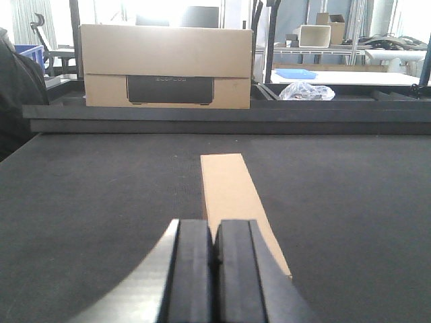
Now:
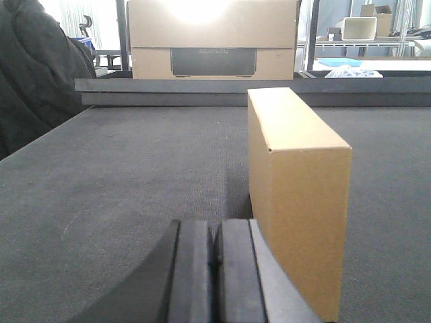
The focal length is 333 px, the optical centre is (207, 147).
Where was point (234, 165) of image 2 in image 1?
[190, 214]
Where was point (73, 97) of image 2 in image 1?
[20, 120]
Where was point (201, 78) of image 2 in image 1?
[158, 105]
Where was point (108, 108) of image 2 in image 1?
[59, 136]
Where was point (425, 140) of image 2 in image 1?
[370, 178]
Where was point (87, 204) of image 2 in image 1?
[32, 275]
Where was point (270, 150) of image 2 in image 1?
hidden
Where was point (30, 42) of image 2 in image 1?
out of view
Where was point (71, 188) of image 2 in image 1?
[15, 252]
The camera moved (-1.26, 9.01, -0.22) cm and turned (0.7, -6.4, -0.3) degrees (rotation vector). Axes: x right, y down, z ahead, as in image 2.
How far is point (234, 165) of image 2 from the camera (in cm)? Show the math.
In image 1: (190, 214)
Lens distortion: small
Corrected for the turn = (190, 214) rotated by (-0.7, 6.4, 0.3) degrees = (227, 218)
Disparity in y = 218 - 165 = 53 px
Pixels from centre = 218 - 147 = 71 px
Depth = (focal length * move down - pixels from centre * move ahead) / disparity = (333 * 9.01 - 71 * (-0.22)) / 53 = (3000.33 - (-15.62)) / 53 = 3015.95 / 53 = 56.9 cm
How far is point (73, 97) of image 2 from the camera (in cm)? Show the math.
In image 1: (20, 120)
Lens distortion: small
Corrected for the turn = (20, 120) rotated by (-0.7, 6.4, 0.3) degrees = (66, 125)
Disparity in y = 125 - 97 = 28 px
Pixels from centre = 125 - 147 = -22 px
Depth = (focal length * move down - pixels from centre * move ahead) / disparity = (333 * 9.01 - (-22) * (-0.22)) / 28 = (3000.33 - 4.84) / 28 = 2995.49 / 28 = 107.0 cm
